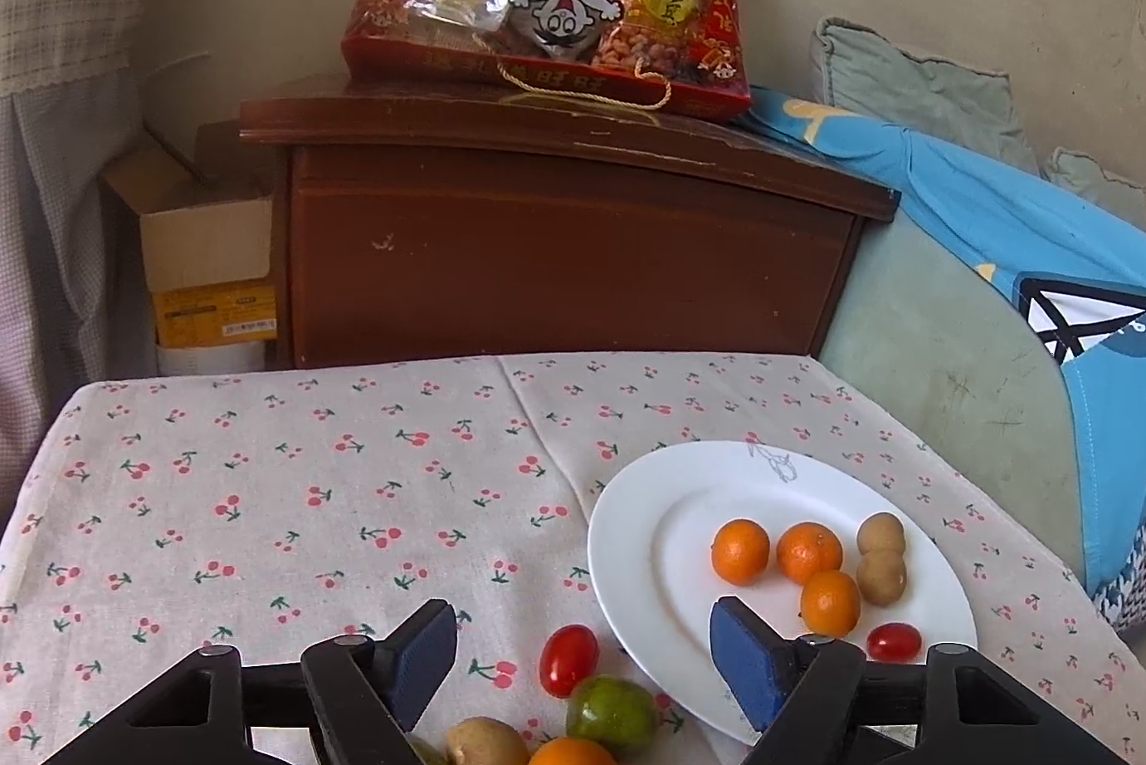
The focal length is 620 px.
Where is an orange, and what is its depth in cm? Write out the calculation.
Pixel: (743, 545)
Endpoints: (729, 582), (752, 521)
Span in the image = sqrt((752 - 729)**2 + (582 - 521)**2) = 65 px
Actual span ~ 2.9 cm
Distance from the camera = focal length * actual span / span in the image = 620 * 2.9 / 65 = 27.7 cm
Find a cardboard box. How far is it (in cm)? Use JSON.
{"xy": [199, 222], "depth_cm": 41.3}
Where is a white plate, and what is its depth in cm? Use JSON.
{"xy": [655, 522], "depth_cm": 29.7}
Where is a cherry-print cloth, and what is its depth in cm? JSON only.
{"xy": [268, 515], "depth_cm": 26.1}
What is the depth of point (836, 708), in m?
0.077
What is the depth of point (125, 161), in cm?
41.8
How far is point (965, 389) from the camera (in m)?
0.396
